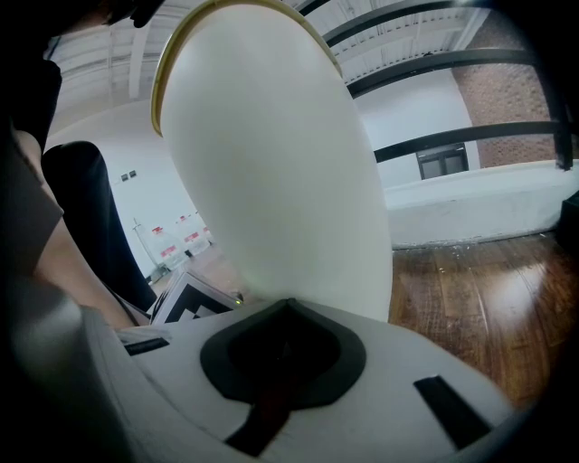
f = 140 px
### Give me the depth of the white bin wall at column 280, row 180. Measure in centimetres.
Around 7.7 centimetres

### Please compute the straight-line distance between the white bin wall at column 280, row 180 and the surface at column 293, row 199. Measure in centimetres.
Around 1.4 centimetres

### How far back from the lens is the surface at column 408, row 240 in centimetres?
Around 31.5 centimetres

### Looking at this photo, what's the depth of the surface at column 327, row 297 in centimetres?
Around 10.4 centimetres

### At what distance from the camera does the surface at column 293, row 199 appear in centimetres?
Around 8.1 centimetres

